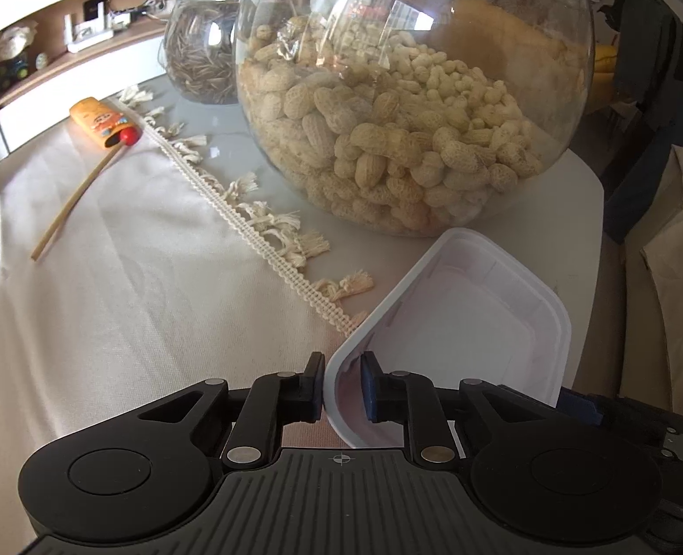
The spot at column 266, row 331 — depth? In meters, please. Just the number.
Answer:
0.182
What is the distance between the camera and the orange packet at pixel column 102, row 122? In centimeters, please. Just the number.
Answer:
24.7
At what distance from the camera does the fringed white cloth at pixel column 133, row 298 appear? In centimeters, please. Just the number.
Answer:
17.5
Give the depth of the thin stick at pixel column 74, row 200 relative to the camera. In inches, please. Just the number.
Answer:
7.9
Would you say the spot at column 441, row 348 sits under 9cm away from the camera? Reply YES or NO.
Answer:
NO
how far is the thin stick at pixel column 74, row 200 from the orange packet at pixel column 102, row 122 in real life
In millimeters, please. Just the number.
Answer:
111
